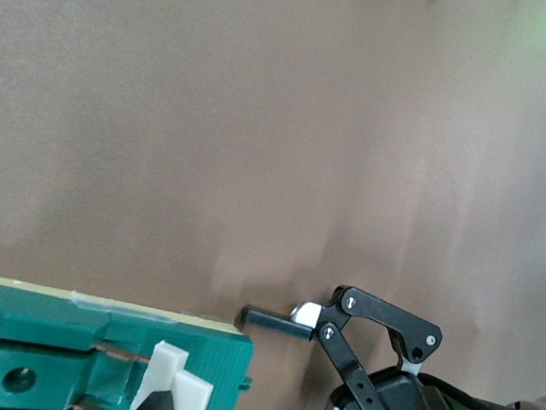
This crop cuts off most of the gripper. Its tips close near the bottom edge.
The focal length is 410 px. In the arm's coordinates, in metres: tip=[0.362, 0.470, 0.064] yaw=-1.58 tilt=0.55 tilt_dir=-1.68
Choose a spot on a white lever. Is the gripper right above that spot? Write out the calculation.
White lever: pixel (178, 389)
Going straight down, the gripper lands at: (256, 357)
Gap right in the picture ≈ -0.043 m
Gap up in the picture ≈ 0.012 m (measured parallel to the ground, though from here the point appears below the landing spot)
Picture right, in the arm's axes = (cos(yaw), sin(yaw)) = (cos(-1.58), sin(-1.58)) = (-0.009, -1.000)
Picture up, in the arm's axes = (-sin(yaw), cos(yaw)) = (1.000, -0.009)
Move = gap right × picture right + gap up × picture up = -0.043 × (-0.009, -1.000) + 0.012 × (1.000, -0.009) = (0.012, 0.043) m
Goal = tip + move = (0.362, 0.470) + (0.012, 0.043) = (0.374, 0.513) m
Length of the move = √(0.012² + 0.043²) = 0.045 m
Lined up (within 0.02 m)? 0.045 ≥ 0.02, so no
